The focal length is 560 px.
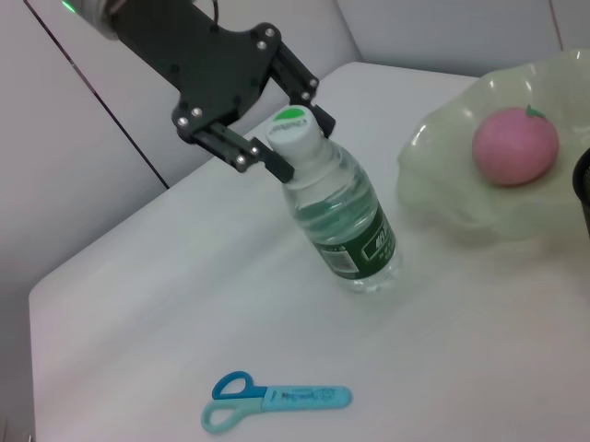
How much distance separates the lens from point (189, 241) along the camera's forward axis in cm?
67.4

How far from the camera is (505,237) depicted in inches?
16.54

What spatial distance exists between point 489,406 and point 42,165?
0.665m

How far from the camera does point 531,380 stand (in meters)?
0.330

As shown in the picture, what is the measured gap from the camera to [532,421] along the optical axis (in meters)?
0.311

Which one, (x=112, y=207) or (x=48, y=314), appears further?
(x=112, y=207)

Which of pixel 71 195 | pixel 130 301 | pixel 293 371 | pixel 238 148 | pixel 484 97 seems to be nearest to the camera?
pixel 238 148

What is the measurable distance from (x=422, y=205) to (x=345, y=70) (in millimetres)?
500

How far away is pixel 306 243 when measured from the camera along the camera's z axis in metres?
0.552

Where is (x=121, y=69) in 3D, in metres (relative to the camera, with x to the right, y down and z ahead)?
(-0.250, -0.213, 0.783)

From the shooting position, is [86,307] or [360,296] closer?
[360,296]

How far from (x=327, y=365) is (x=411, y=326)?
6.8 centimetres

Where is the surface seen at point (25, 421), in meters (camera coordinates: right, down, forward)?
(-0.423, 0.306, 0.864)

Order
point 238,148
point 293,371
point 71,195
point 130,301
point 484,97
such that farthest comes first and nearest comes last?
point 71,195 → point 130,301 → point 484,97 → point 293,371 → point 238,148

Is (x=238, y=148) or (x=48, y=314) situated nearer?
(x=238, y=148)

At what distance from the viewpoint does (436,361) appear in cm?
37.1

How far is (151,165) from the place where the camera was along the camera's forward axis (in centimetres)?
85.0

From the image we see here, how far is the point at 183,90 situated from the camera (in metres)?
0.340

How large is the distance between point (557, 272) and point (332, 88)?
529 millimetres

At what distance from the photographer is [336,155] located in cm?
37.9

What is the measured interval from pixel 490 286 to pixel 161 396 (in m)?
0.284

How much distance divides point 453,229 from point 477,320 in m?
0.104

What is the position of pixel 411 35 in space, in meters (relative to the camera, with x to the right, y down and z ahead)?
(0.144, -0.245, 0.735)
